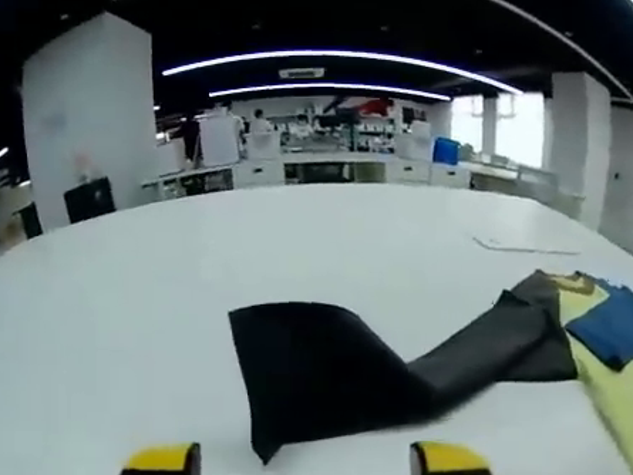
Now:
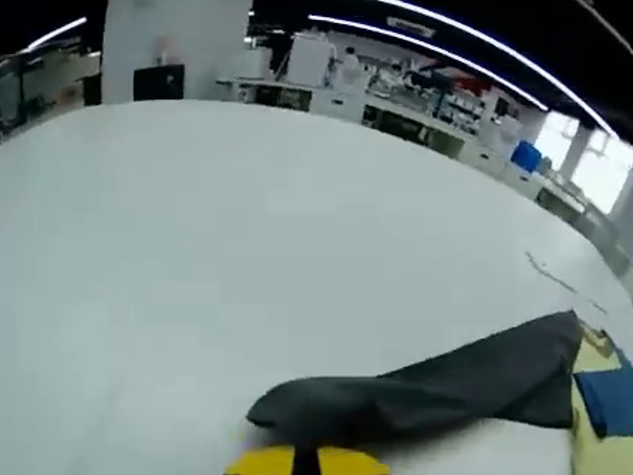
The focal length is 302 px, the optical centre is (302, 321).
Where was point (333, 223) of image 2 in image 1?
[279, 282]
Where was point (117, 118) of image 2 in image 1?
[61, 241]
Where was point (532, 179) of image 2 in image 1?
[459, 170]
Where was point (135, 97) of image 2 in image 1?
[72, 219]
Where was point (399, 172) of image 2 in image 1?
[329, 214]
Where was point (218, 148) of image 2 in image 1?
[156, 248]
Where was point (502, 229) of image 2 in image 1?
[444, 226]
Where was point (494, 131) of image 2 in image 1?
[408, 141]
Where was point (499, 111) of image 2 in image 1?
[407, 120]
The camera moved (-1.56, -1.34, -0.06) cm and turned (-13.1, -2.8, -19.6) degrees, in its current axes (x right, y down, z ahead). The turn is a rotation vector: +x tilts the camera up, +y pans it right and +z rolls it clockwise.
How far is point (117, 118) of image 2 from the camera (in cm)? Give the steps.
In image 1: (61, 241)
Lens distortion: too large to triangulate
Estimated depth ≈ 61.1 cm
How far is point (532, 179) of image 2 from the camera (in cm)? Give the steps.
In image 1: (459, 170)
Lens distortion: too large to triangulate
Estimated depth ≈ 174.8 cm
